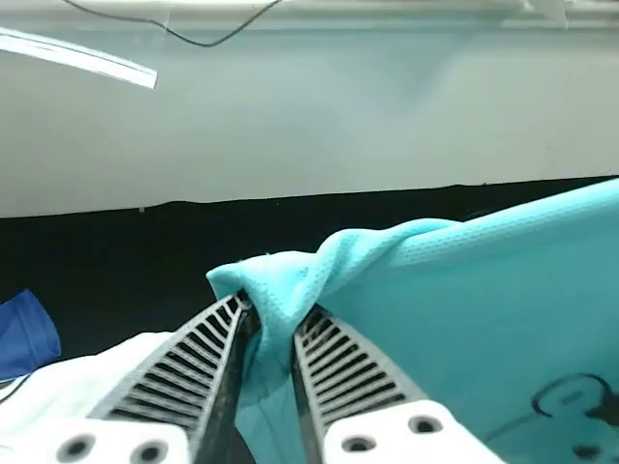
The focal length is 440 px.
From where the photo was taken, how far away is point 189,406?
0.276 feet

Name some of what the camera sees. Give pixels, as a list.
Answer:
- blue shirt [25, 333]
- turquoise shirt [464, 299]
- white cloth [78, 372]

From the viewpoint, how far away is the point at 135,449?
0.069 m

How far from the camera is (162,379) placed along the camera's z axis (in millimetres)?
91
